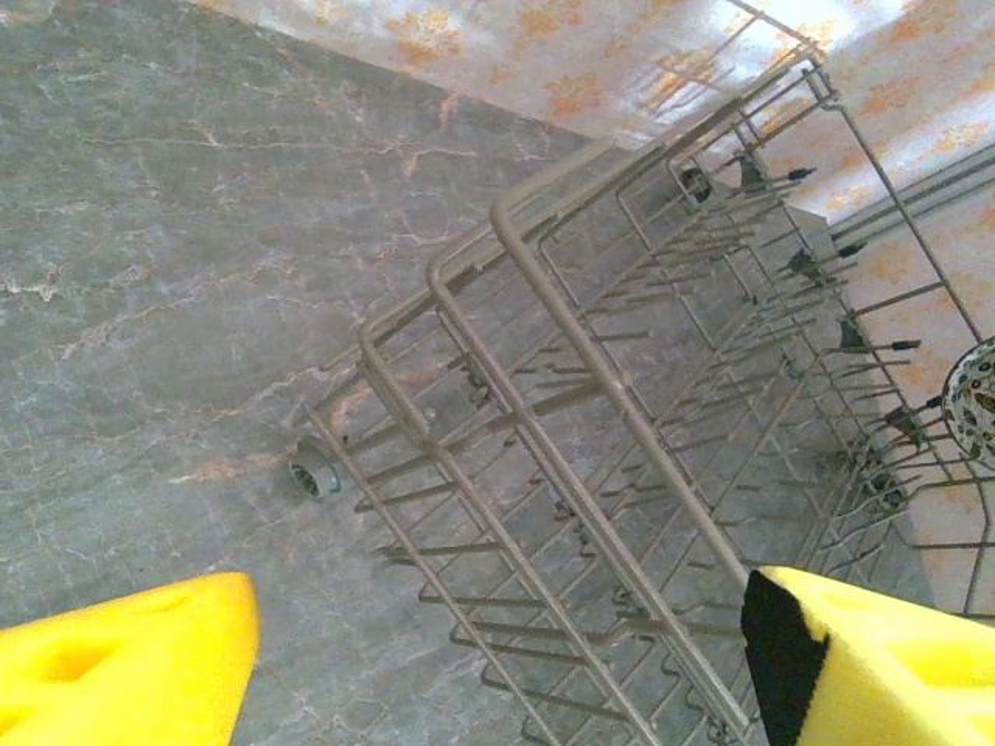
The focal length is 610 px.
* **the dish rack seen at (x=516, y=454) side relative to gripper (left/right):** Right
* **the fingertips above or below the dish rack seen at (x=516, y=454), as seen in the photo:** Below
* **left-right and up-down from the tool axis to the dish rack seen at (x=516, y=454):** 13 mm right, 167 mm down
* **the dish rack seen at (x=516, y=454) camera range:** 432 mm
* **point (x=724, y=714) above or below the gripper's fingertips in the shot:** Below
